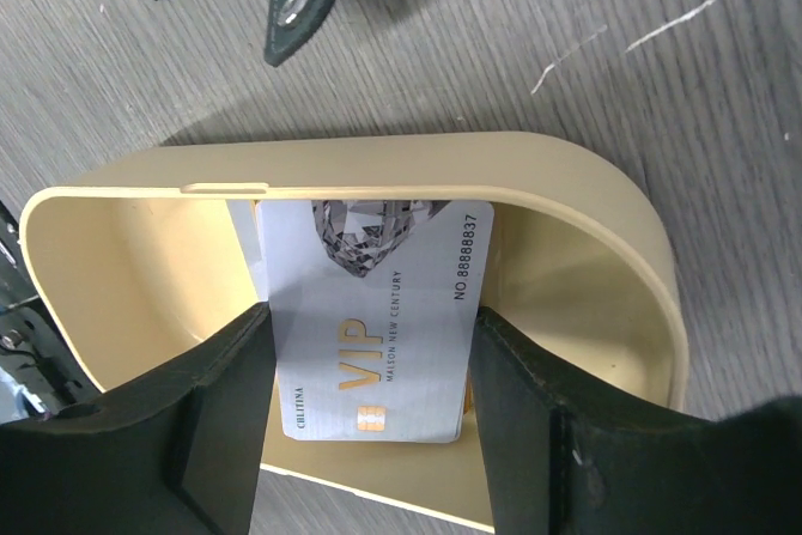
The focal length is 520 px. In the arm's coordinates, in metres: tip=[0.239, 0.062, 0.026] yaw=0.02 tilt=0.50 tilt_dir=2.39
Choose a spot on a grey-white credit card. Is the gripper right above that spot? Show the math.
Grey-white credit card: at (375, 262)
Spot straight below the gripper: (371, 316)
Gap right in the image ~ 0.007 m
Gap up in the image ~ 0.027 m
Image right, in the arm's axes = (cos(yaw), sin(yaw)) = (cos(0.02), sin(0.02)) = (1.000, 0.020)
Image up, in the arm's axes = (-sin(yaw), cos(yaw)) = (-0.020, 1.000)
Move = gap right * image right + gap up * image up = 0.007 * (1.000, 0.020) + 0.027 * (-0.020, 1.000) = (0.006, 0.027) m
Target = tip + move = (0.239, 0.062) + (0.006, 0.027) = (0.245, 0.089) m
Distance to move = sqrt(0.006**2 + 0.027**2) = 0.028 m
Lined up (within 0.02 m)? 0.028 >= 0.02, so no
